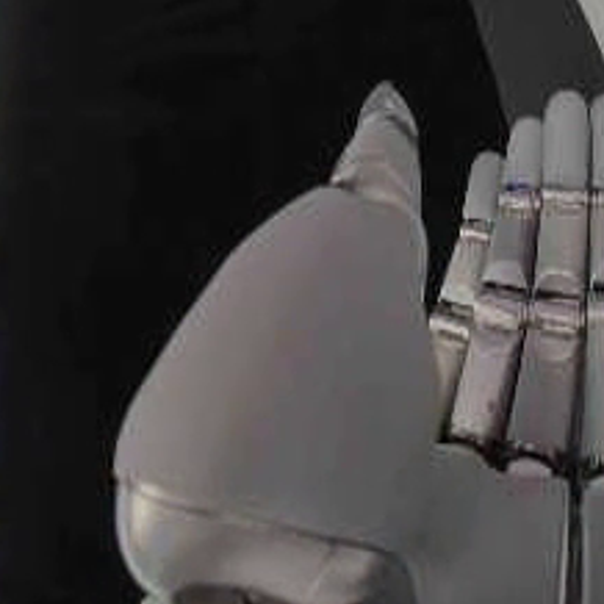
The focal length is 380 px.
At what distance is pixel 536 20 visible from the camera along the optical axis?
0.808 ft

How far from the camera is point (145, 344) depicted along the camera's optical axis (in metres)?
0.711

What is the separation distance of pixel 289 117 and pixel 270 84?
0.323 feet

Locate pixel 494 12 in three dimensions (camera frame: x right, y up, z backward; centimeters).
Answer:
(20.4, 24.8, -31.9)

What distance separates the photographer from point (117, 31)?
98.0 centimetres

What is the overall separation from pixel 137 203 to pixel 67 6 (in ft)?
2.938

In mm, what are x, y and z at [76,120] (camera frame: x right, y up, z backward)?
(-643, 367, -908)

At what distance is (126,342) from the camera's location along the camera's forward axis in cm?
72.0

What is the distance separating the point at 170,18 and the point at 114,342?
0.744 meters

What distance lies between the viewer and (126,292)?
0.746 meters

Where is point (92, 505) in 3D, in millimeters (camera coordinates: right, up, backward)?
(-381, -303, -613)

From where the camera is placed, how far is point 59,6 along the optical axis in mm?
1102

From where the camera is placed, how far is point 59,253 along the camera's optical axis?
0.805 meters

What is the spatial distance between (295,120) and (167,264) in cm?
35.5

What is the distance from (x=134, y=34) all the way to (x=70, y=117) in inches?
10.70

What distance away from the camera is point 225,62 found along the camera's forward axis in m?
0.846

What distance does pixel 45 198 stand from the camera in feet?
2.818

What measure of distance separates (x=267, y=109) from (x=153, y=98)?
323mm
